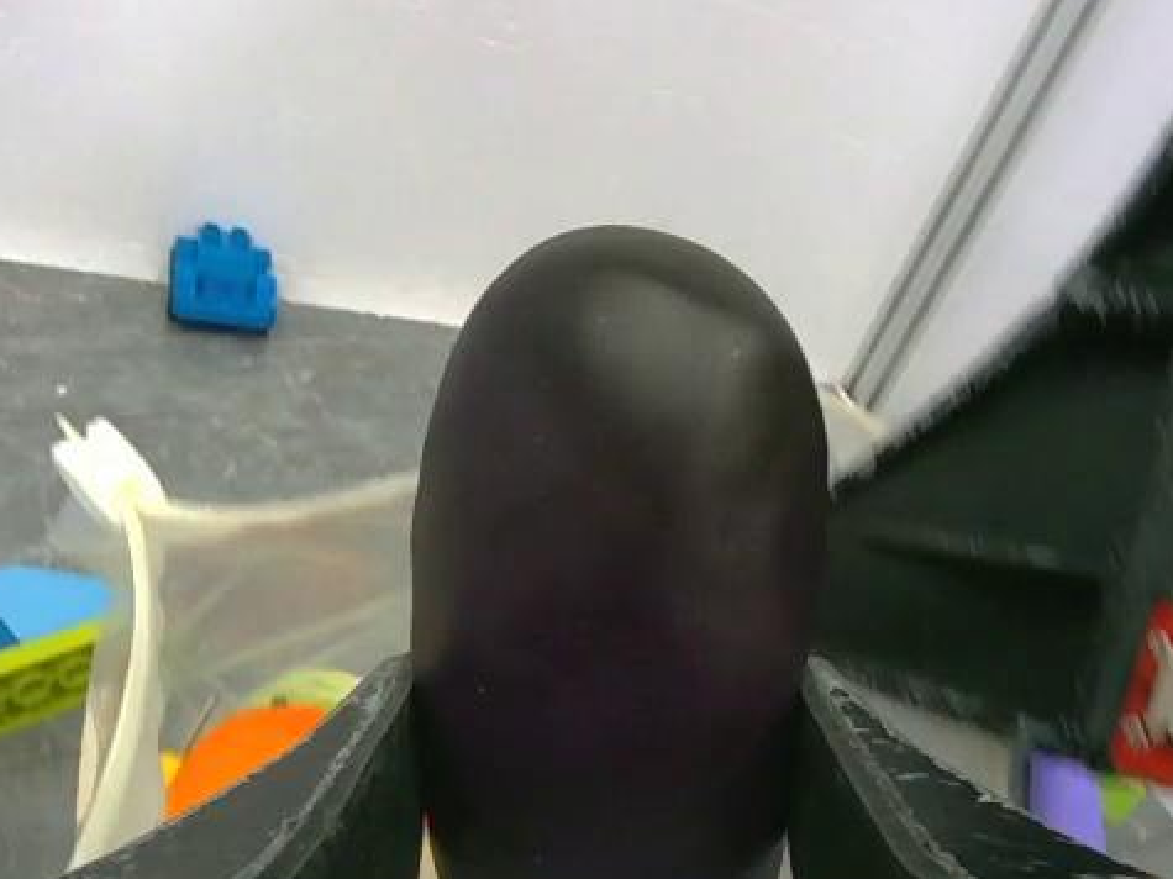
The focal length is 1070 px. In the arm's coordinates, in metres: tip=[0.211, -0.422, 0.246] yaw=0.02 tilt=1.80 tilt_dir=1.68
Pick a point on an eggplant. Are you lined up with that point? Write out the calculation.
Eggplant: at (623, 495)
Where the gripper would land if it went straight down: (615, 686)
Offset right in the picture ≈ -0.014 m
Offset up in the picture ≈ -0.020 m (as if seen from straight overhead; perspective puts the point's pixel above the landing spot)
Picture right, in the arm's axes = (cos(yaw), sin(yaw)) = (cos(0.02), sin(0.02)) = (1.000, 0.020)
Picture up, in the arm's axes = (-sin(yaw), cos(yaw)) = (-0.020, 1.000)
Move = offset right × picture right + offset up × picture up = -0.014 × (1.000, 0.020) + (-0.020) × (-0.020, 1.000) = (-0.014, -0.020) m
New position = tip + move = (0.211, -0.422) + (-0.014, -0.020) = (0.197, -0.442) m
Length of the move = √((-0.014)² + (-0.020)²) = 0.024 m
Lined up (within 0.02 m)? 0.024 ≥ 0.02, so no
